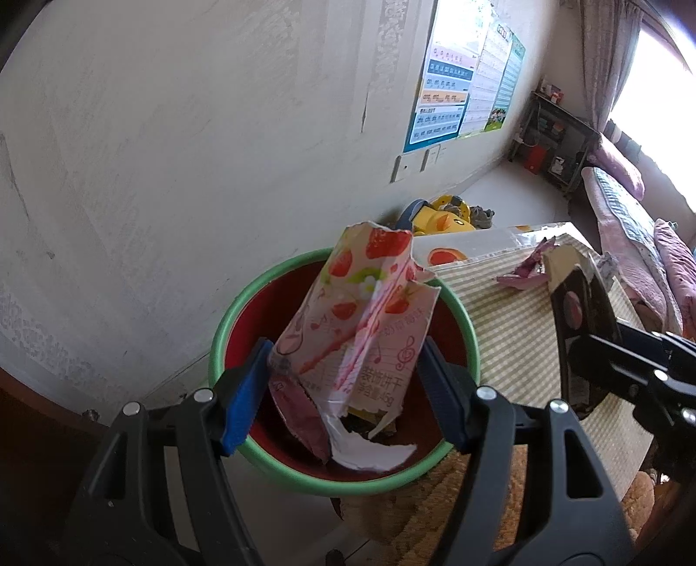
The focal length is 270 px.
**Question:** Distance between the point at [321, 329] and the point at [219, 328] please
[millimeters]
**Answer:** approx. 161 mm

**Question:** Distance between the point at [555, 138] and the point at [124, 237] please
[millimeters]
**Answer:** approx. 2911 mm

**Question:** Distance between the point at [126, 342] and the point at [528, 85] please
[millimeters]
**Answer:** approx. 2539 mm

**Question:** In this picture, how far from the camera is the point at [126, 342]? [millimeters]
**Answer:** approx. 357 mm

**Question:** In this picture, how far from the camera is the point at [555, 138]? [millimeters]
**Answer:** approx. 1672 mm

